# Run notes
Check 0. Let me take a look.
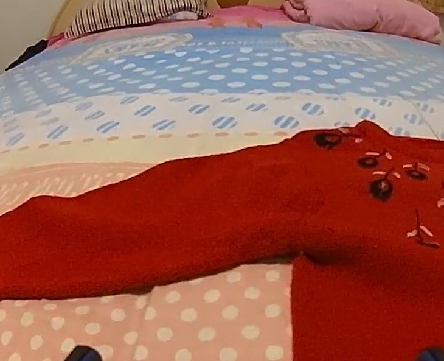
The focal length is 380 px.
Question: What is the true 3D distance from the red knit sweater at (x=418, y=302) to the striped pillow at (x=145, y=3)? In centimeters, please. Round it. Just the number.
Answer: 155

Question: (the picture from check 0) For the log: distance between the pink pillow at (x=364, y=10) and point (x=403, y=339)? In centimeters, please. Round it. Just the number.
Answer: 129

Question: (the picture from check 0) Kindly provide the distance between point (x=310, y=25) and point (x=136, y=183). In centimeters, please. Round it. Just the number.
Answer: 109

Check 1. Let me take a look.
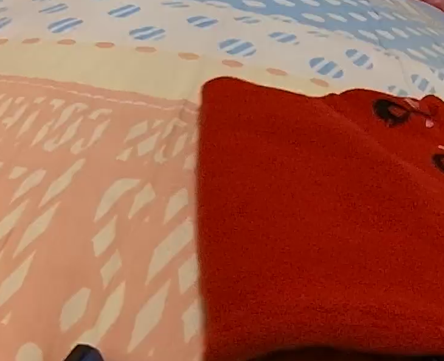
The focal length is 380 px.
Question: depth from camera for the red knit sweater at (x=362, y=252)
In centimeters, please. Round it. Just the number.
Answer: 11

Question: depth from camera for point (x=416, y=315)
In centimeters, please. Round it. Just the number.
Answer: 9

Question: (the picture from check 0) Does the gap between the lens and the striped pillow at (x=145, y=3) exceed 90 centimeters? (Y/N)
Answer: Y.

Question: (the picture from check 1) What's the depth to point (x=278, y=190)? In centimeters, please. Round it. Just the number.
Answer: 14

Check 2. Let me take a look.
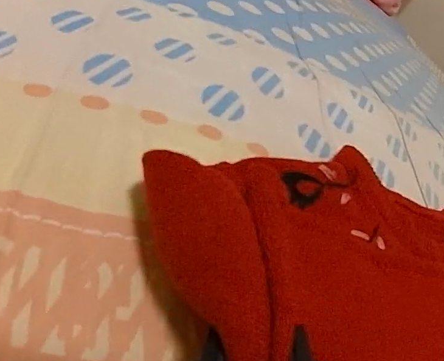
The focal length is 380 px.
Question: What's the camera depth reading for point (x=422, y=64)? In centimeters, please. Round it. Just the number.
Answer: 74

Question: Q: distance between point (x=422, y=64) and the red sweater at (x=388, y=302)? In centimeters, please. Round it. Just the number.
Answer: 76

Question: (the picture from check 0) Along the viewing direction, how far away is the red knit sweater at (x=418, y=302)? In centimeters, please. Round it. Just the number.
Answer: 18

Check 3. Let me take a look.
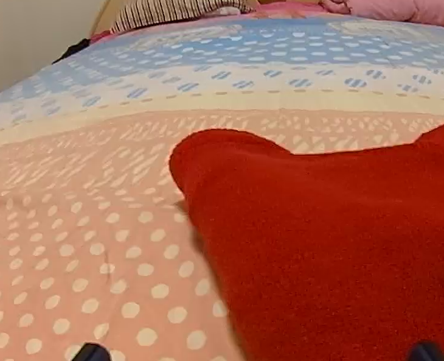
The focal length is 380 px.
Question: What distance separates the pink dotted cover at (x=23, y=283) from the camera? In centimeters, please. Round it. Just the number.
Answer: 20

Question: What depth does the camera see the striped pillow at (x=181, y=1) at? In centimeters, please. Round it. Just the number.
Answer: 149

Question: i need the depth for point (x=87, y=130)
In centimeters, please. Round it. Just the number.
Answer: 42

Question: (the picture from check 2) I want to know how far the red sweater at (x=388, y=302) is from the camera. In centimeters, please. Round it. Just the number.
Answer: 17

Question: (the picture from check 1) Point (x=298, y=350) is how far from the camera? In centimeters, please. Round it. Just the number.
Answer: 10

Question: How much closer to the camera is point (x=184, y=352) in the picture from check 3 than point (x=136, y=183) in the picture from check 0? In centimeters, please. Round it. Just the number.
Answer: 18

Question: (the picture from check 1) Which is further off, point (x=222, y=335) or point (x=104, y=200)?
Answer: point (x=104, y=200)

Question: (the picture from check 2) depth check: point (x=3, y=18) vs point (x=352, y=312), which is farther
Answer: point (x=3, y=18)

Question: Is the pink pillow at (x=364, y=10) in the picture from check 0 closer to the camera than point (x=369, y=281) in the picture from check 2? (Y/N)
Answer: N.

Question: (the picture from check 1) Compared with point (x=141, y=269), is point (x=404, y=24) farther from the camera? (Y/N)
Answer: Y.

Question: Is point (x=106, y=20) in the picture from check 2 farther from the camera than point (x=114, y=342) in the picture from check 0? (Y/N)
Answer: Y.

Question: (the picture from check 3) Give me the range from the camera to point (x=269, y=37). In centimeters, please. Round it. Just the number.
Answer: 83

